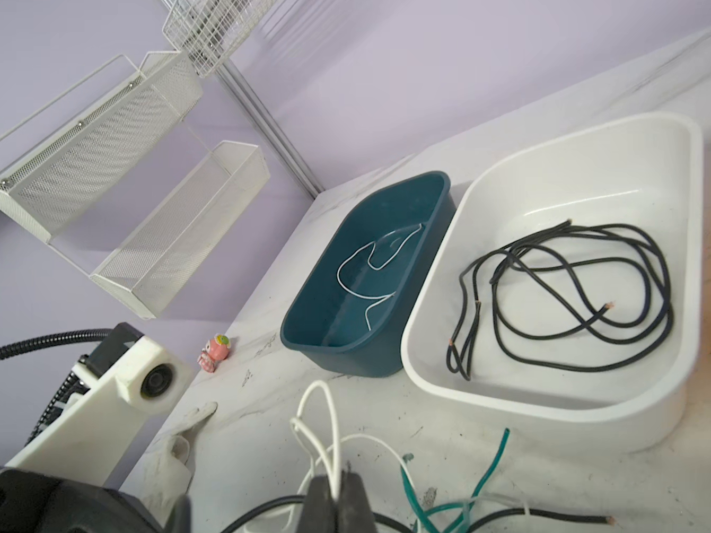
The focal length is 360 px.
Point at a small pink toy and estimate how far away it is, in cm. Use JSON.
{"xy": [217, 348], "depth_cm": 59.7}
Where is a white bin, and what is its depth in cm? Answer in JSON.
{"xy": [623, 172], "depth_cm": 29.7}
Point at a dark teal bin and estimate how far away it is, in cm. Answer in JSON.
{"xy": [326, 331], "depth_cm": 45.1}
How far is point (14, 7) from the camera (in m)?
0.543
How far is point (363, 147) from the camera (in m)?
0.755
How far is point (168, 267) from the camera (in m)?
0.534
